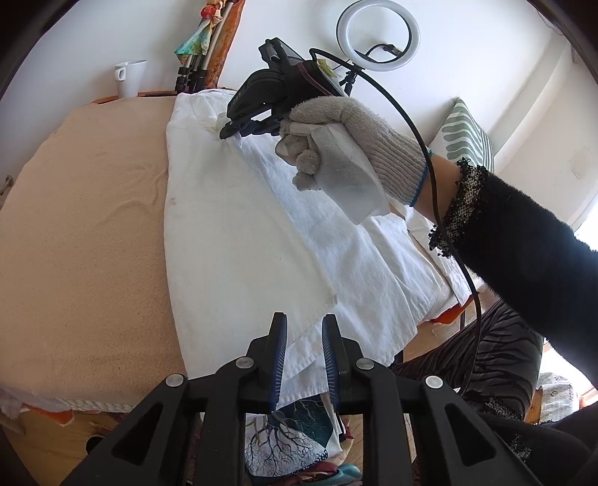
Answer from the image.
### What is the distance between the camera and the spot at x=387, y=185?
17.4 centimeters

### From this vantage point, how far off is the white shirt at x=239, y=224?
18.8 centimeters

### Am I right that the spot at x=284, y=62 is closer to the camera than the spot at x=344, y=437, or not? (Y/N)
Y

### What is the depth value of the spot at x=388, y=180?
17.1 centimeters

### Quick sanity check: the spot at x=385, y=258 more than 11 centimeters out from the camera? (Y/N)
Y

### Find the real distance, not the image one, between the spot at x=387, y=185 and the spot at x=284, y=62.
15.7 centimeters

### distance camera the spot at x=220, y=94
41.5 centimeters

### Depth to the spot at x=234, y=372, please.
6.9 centimeters

